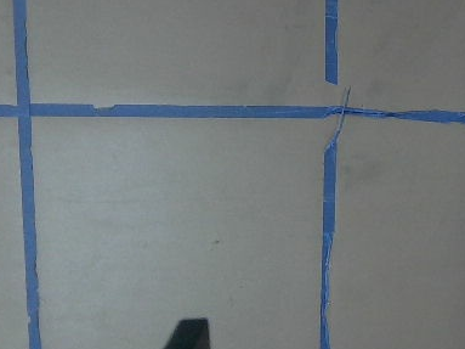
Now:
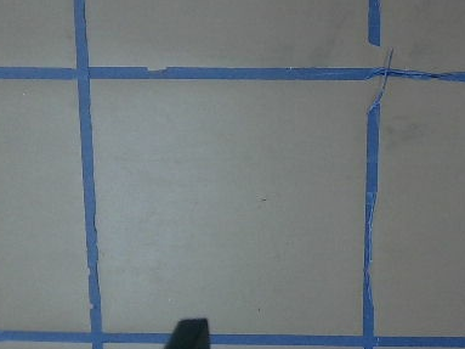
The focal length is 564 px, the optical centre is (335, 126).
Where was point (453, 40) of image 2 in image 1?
[411, 79]
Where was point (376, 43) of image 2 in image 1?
[334, 81]
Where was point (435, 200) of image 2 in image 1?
[393, 240]
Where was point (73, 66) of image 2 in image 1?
[13, 103]
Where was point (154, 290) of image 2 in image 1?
[100, 337]
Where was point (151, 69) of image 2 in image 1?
[97, 107]
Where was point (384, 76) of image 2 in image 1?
[341, 114]
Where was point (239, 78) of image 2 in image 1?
[191, 116]
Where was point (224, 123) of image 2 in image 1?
[174, 163]
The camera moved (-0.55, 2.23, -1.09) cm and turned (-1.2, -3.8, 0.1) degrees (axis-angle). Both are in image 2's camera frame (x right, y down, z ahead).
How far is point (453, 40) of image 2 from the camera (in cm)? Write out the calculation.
Same point in image 1: (411, 79)
Lens distortion: small
Corrected for the turn = (411, 79) rotated by (1.2, 3.8, -0.1) degrees = (450, 66)
Shift in y = 66 - 40 = 26 px
Pixels from centre = 66 - 126 = -60 px
Depth = (focal length × move down - pixels from centre × move ahead) / shift = (564 × 2.23 - (-60) × (-1.09)) / 26 = (1257.72 - 65.4) / 26 = 1192.32 / 26 = 45.9 cm
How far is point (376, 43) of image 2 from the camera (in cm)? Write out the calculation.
Same point in image 1: (334, 81)
Lens distortion: small
Corrected for the turn = (334, 81) rotated by (1.2, 3.8, -0.1) degrees = (371, 69)
Shift in y = 69 - 43 = 26 px
Pixels from centre = 69 - 126 = -57 px
Depth = (focal length × move down - pixels from centre × move ahead) / shift = (564 × 2.23 - (-57) × (-1.09)) / 26 = (1257.72 - 62.13) / 26 = 1195.59 / 26 = 46.0 cm
